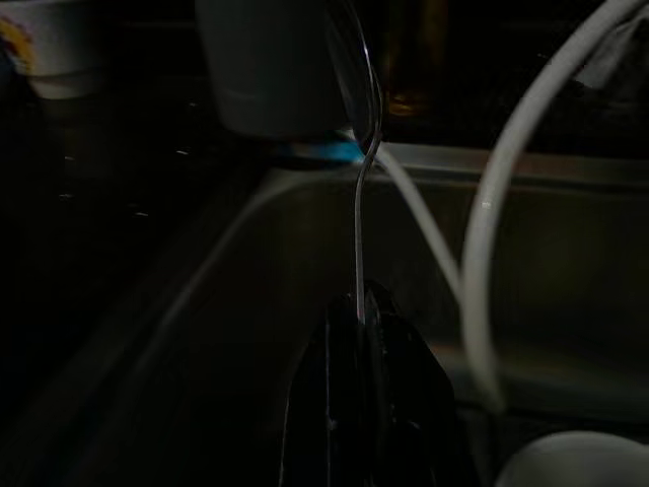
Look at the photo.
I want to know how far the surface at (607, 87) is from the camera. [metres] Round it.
The depth is 0.28 metres.
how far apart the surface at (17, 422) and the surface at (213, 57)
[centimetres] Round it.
They're about 24 centimetres apart.
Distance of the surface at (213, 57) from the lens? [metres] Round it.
About 0.28 metres.
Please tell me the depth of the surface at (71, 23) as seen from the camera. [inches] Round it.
Its depth is about 14 inches.
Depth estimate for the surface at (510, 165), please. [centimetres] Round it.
It's about 16 centimetres away.
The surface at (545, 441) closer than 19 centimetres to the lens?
no
